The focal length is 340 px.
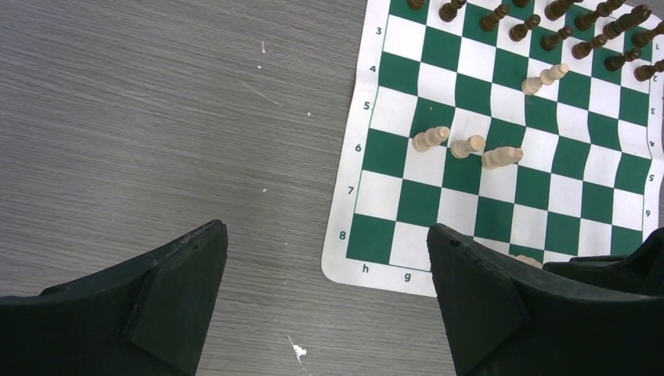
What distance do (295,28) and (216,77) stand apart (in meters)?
0.079

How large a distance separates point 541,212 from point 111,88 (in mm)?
380

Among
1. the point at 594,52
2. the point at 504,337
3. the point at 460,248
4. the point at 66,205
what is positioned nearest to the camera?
the point at 504,337

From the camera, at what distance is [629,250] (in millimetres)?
328

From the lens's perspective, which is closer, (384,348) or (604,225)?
(384,348)

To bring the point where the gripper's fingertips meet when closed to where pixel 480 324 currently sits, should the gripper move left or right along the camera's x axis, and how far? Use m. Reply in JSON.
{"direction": "right", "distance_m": 0.045}

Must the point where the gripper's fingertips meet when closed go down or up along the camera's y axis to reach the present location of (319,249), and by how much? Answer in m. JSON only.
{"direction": "down", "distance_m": 0.030}

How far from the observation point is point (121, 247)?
24.3 cm

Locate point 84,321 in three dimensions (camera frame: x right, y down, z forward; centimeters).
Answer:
(-4.7, 2.5, 6.4)

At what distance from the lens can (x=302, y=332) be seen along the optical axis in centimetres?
26.1

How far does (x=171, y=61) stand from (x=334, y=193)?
16.5 cm

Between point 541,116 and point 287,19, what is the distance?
0.833 ft

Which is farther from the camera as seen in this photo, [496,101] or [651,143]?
[651,143]

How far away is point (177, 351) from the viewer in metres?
0.101

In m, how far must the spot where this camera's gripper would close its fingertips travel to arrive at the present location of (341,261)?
0.129

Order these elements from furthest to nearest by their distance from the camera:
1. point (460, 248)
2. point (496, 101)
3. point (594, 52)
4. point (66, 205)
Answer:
1. point (594, 52)
2. point (496, 101)
3. point (66, 205)
4. point (460, 248)

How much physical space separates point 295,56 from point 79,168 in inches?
7.29

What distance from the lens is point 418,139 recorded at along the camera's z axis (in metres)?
0.287

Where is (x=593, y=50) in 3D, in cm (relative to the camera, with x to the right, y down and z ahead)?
(27.1, -14.4, 34.6)

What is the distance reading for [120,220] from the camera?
24.5 centimetres

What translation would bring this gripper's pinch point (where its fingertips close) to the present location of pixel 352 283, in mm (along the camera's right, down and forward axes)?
(19, 57, 122)

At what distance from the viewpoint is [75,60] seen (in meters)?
0.250

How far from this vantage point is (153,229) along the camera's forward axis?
9.77 inches

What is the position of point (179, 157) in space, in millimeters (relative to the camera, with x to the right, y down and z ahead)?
(-116, -25, 257)

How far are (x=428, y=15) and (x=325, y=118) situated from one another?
143 millimetres

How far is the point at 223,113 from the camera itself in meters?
0.267
